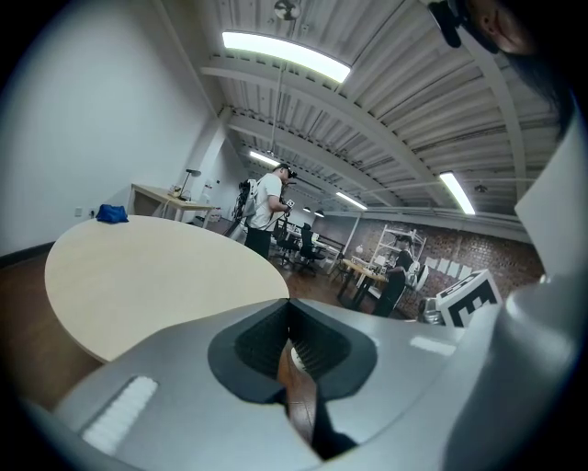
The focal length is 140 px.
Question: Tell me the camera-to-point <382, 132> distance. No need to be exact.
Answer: 1.5 metres

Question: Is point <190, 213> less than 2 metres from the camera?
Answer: No

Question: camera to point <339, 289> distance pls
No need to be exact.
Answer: 2.9 metres

